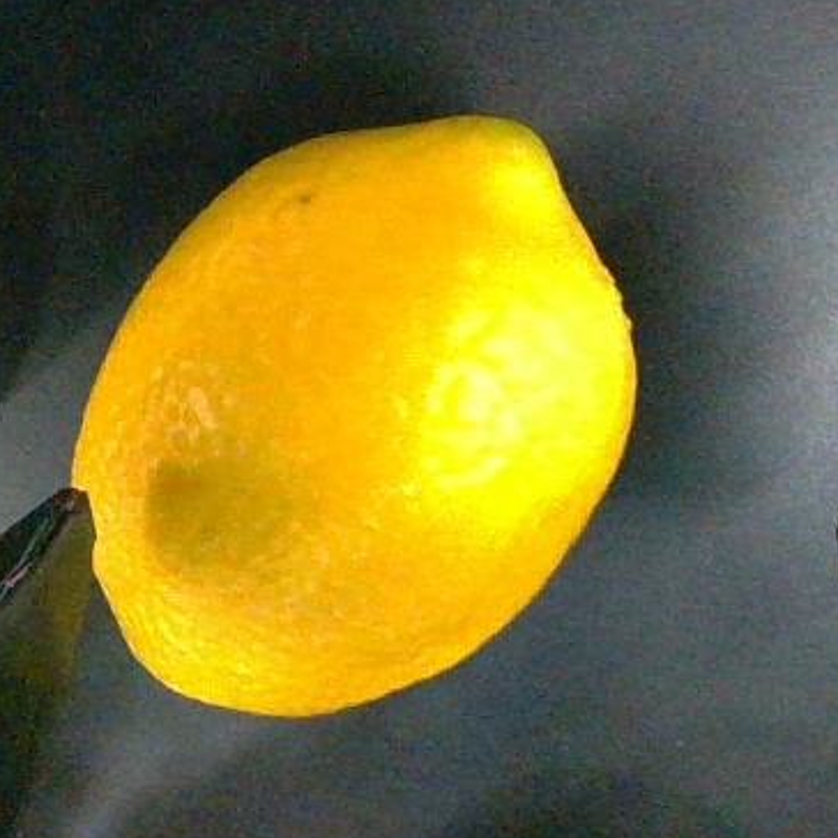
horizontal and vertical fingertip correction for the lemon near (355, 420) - left by 0.4 inches and up by 0.6 inches
